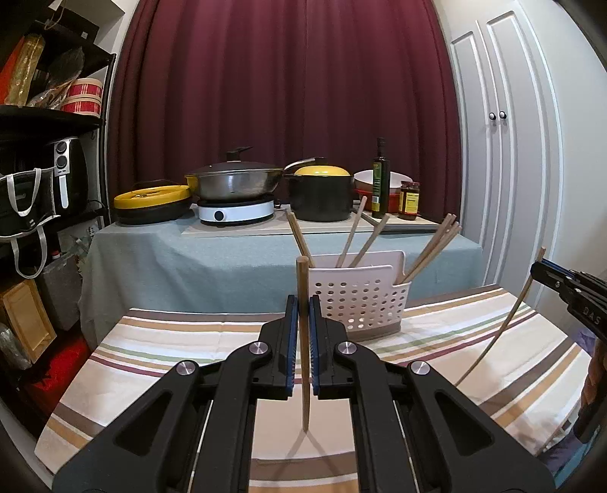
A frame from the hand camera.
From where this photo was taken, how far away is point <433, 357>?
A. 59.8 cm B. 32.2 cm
B. 32.2 cm
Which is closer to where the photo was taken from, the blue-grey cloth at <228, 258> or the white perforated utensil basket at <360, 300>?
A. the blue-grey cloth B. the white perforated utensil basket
B. the white perforated utensil basket
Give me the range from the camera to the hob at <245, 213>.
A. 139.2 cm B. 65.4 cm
B. 65.4 cm
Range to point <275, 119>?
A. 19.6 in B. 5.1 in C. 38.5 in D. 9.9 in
C. 38.5 in
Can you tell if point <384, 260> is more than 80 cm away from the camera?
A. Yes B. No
B. No
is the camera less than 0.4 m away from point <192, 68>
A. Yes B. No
B. No
